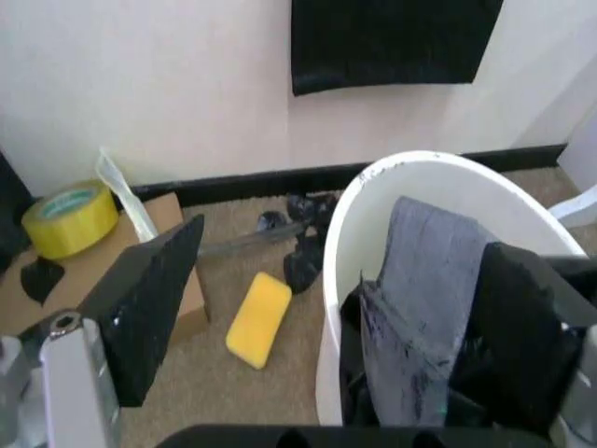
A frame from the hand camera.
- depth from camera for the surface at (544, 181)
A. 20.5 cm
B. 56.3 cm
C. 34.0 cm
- B. 56.3 cm
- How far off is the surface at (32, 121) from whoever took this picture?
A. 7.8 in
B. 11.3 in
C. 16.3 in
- C. 16.3 in
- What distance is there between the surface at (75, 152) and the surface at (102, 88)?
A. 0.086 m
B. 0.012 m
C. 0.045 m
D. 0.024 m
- A. 0.086 m
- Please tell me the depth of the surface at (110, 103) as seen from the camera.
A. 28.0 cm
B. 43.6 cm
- B. 43.6 cm
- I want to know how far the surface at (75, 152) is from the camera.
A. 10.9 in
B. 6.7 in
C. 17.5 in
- C. 17.5 in
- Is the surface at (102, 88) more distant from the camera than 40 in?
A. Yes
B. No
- B. No
